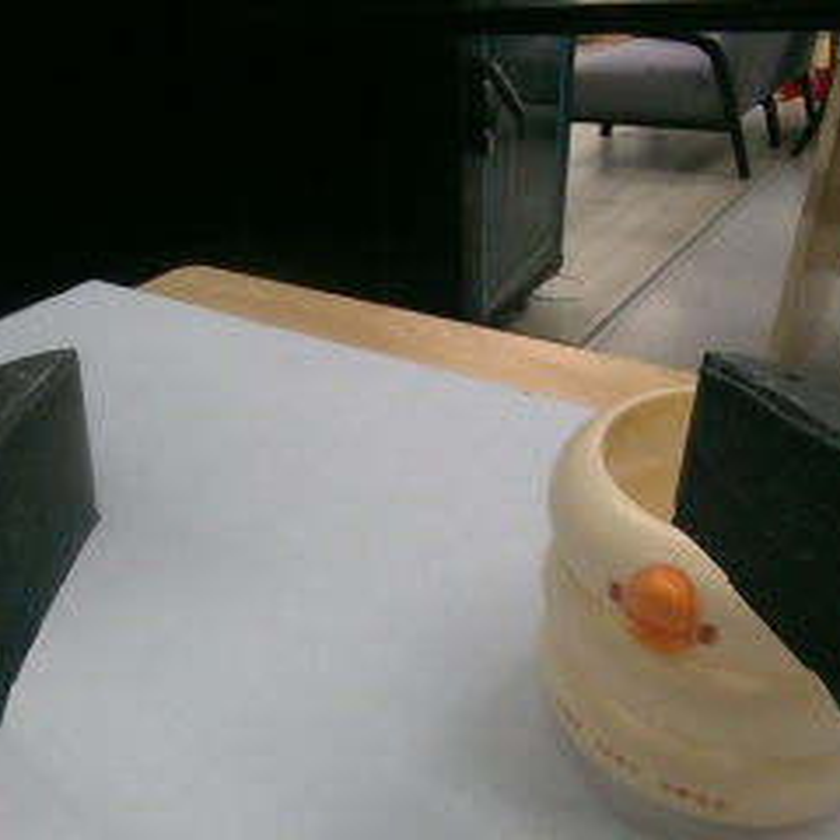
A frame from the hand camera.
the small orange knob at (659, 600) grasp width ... 17 millimeters
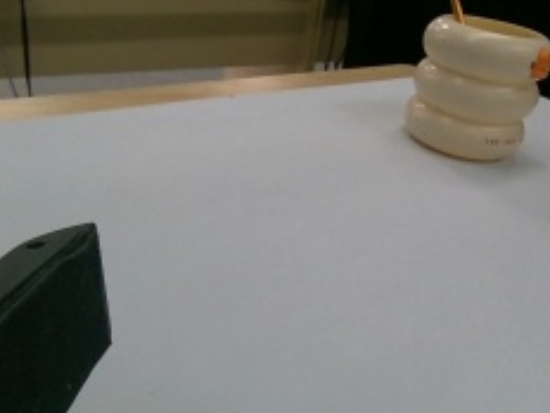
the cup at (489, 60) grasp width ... 97 millimeters
